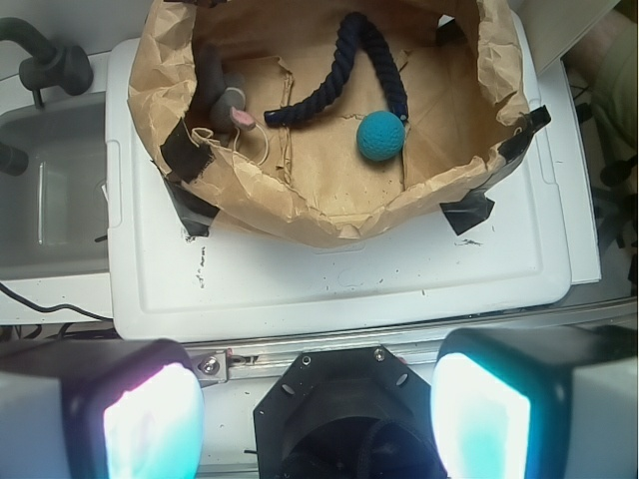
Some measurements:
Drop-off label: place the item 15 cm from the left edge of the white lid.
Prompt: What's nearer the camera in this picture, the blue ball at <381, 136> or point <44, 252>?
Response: Looks like the blue ball at <381, 136>.

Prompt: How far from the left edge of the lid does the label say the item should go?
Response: The label says it should go 15 cm from the left edge.

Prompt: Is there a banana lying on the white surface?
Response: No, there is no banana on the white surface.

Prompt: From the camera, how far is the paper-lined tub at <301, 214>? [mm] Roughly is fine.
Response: That's 161 mm.

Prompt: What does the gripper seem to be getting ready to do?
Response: Pick items from a paper bag

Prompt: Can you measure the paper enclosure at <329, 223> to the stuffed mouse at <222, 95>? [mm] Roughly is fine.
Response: That's roughly 177 mm.

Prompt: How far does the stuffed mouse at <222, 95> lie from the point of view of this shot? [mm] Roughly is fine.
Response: It's roughly 268 mm from the lens.

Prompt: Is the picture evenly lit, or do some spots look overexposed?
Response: Some spots look overexposed

